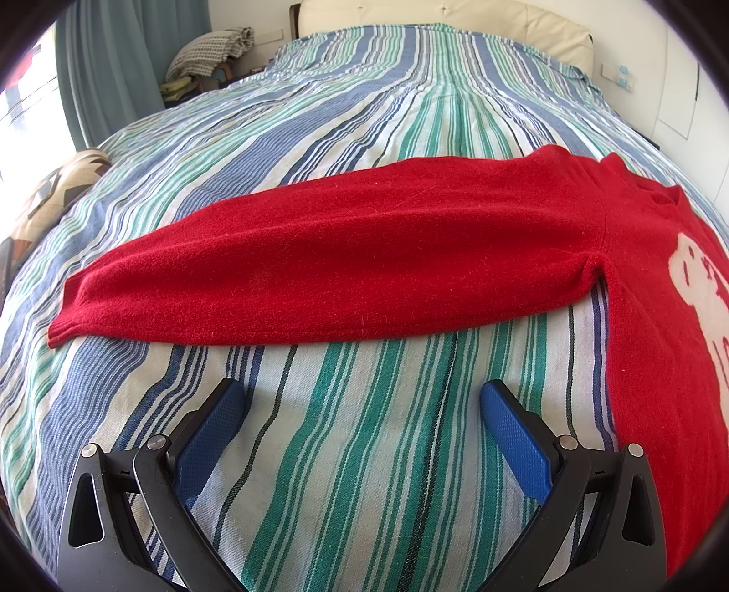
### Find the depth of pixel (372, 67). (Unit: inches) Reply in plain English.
The camera is 26.0 in from pixel (372, 67).

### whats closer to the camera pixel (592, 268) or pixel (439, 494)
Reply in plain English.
That's pixel (439, 494).

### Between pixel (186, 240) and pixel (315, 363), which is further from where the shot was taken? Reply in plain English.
That's pixel (186, 240).

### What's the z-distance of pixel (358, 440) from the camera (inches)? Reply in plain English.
Approximately 3.0 in.

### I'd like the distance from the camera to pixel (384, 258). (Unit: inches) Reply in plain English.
4.1 in or so.

